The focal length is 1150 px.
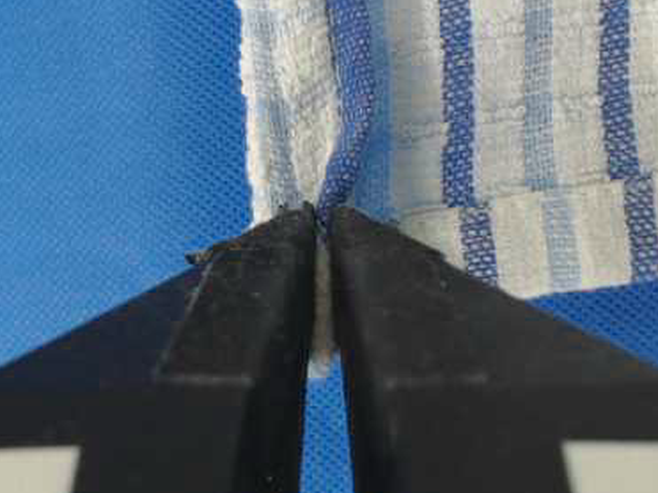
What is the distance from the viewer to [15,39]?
0.213m

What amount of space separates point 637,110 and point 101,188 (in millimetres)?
96

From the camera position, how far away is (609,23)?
182 mm

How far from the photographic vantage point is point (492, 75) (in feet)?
0.601

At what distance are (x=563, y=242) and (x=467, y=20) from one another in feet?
0.126

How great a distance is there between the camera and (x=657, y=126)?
183mm

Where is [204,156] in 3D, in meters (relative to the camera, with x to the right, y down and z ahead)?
(-0.022, -0.016, 0.207)

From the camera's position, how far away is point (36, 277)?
8.47 inches

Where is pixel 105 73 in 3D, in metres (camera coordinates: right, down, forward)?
(-0.041, -0.032, 0.210)

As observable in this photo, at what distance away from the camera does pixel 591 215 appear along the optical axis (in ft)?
0.605

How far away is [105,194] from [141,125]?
0.047ft

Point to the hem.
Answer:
[291,109]

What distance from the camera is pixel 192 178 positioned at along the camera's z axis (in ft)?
0.681

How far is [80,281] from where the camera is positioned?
0.698ft

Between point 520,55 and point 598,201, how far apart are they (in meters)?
0.026
